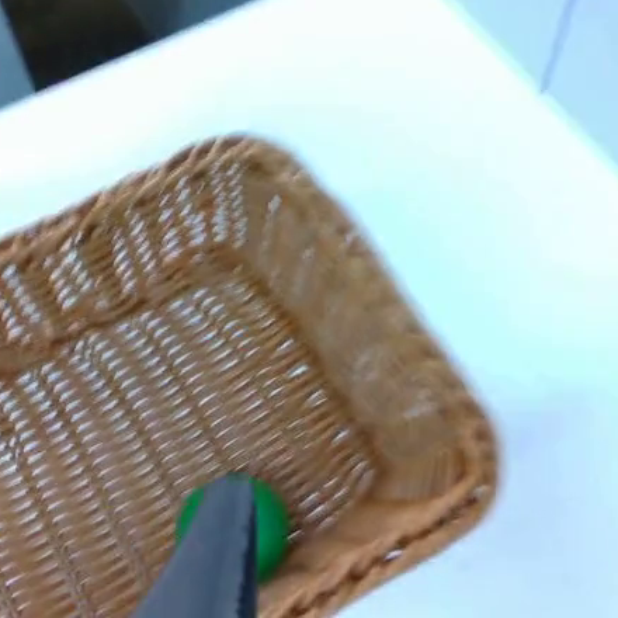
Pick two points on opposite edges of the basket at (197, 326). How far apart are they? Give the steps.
Physical size: about 24.9 cm
Opposite edges: (147, 172), (147, 587)
Size in the image = 587 - 172 = 415 px
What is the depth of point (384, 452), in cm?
51.6
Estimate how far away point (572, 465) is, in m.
0.528
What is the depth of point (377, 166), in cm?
66.3
